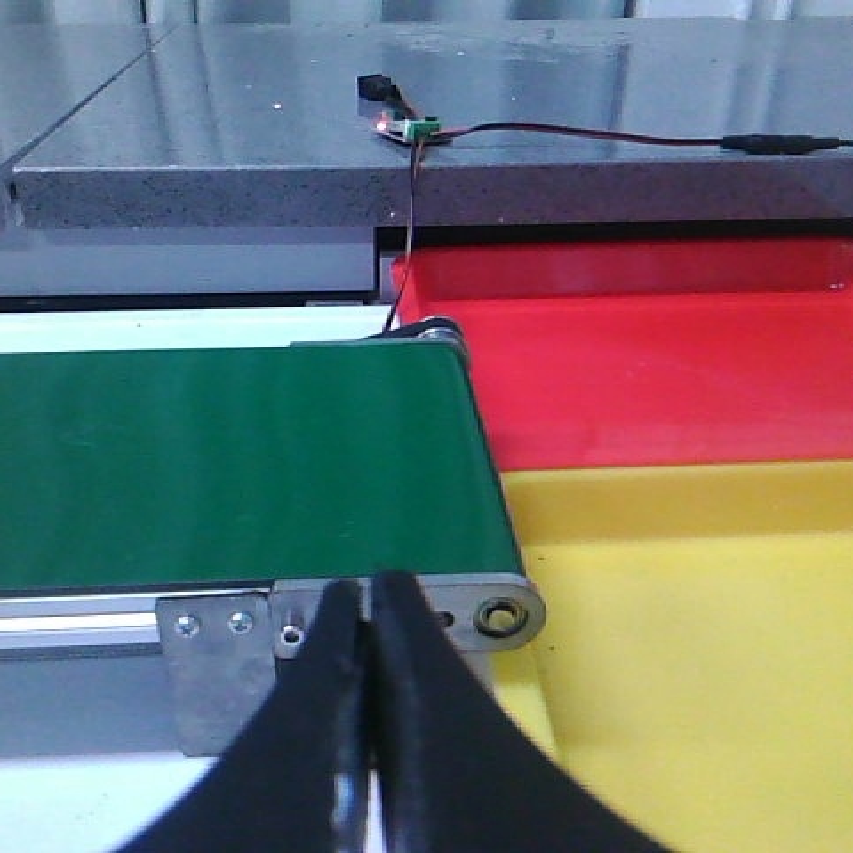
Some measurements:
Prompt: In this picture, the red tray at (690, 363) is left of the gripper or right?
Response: right

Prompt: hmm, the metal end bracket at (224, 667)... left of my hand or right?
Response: left

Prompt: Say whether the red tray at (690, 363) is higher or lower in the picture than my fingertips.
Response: higher

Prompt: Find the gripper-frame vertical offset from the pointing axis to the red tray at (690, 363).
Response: down 0.085 m

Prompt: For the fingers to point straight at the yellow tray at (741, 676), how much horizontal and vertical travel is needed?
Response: right 0.130 m, down 0.128 m

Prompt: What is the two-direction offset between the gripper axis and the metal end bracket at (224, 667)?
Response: left 0.046 m, down 0.096 m

